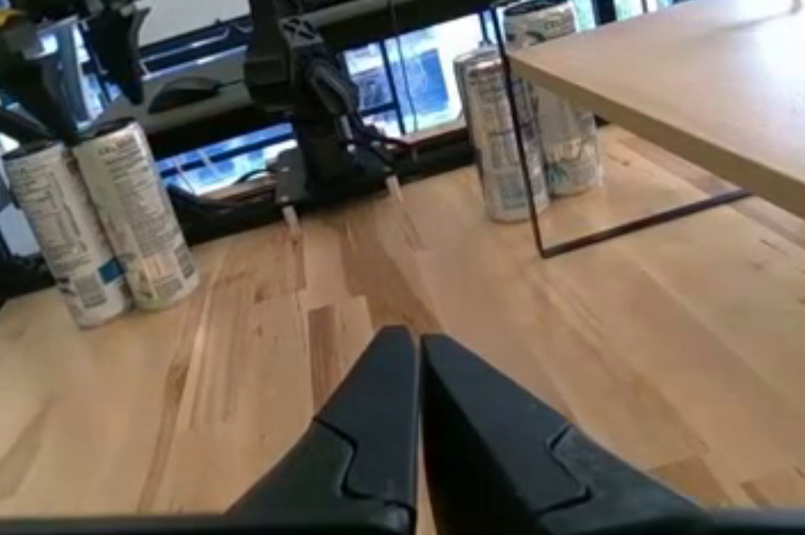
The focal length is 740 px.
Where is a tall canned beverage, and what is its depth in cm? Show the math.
Pixel: (476, 67)
Edges: (483, 46), (522, 220)
Size in the image = √((522 - 483)² + (220 - 46)²) = 178 px
Physical size ≈ 14.1 cm
Depth = focal length × physical size / size in the image = 740 × 14.1 / 178 = 58.6 cm
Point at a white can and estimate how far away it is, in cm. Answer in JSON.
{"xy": [543, 17], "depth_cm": 56.2}
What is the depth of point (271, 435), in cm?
42.3
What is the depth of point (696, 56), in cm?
35.6
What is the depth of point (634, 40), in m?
0.419
